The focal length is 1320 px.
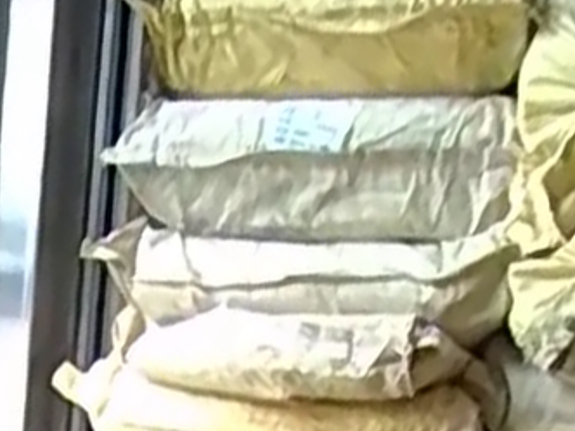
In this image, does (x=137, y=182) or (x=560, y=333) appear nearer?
(x=560, y=333)

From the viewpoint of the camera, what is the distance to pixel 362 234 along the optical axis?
1.286 m

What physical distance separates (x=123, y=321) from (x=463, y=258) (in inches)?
14.25

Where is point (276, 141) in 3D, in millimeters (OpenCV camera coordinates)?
(-11, -72, 1276)

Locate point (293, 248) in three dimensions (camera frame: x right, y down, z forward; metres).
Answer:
(0.006, 0.033, 1.309)

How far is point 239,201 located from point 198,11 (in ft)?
0.634

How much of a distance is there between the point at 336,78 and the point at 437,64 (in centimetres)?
10.9

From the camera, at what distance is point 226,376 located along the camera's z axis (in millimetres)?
1284

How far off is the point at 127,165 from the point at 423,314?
1.090 feet

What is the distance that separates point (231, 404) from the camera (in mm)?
1286

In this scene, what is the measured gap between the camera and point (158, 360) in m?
1.334

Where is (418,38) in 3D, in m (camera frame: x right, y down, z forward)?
(0.125, -0.169, 1.265)

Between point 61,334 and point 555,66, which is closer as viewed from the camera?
point 555,66

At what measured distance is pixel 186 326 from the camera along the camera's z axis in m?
1.315

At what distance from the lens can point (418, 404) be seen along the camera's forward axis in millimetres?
1198

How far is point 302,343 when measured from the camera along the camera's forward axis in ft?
4.081

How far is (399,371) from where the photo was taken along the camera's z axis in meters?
1.183

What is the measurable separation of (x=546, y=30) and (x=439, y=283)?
0.827 feet

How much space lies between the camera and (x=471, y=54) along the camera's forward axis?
1.262 m

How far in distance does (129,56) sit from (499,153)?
388 mm
